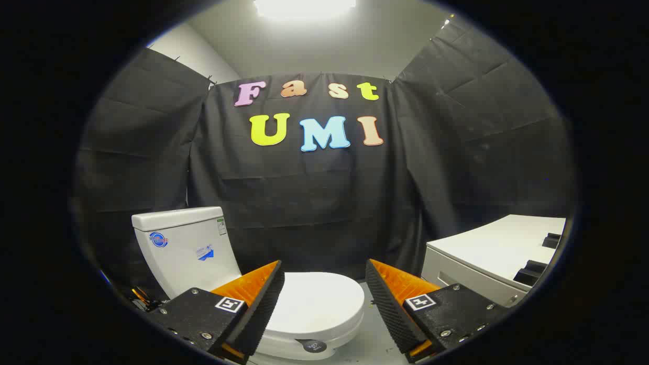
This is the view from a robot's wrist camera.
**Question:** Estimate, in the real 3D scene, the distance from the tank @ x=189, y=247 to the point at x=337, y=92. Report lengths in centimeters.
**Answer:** approx. 163.2cm

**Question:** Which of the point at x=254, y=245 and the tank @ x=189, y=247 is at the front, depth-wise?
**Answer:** the tank @ x=189, y=247

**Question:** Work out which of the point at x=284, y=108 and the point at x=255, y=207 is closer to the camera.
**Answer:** the point at x=255, y=207

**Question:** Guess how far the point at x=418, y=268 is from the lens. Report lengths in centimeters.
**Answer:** approx. 82.7cm

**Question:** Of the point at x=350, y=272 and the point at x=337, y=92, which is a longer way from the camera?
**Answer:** the point at x=337, y=92

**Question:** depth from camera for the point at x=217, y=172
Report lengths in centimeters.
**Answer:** approx. 104.5cm

